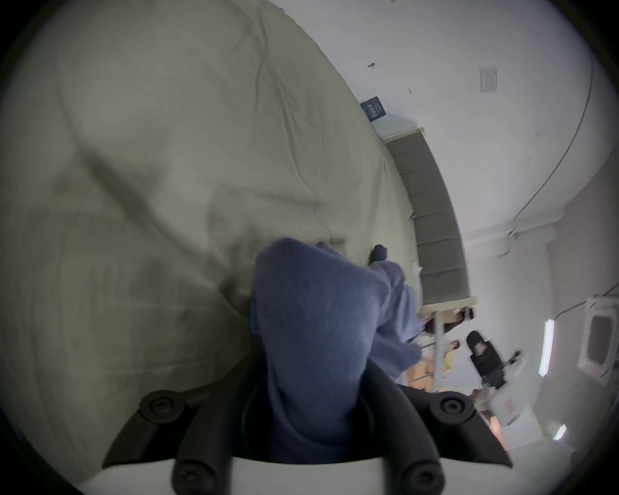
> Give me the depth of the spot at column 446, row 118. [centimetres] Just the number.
91.9
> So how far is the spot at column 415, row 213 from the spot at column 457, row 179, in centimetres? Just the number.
98.8
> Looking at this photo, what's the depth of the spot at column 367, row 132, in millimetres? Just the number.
585
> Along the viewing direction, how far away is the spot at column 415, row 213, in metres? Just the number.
1.002
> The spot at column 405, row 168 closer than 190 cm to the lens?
Yes
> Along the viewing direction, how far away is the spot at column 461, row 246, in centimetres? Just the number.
84.6
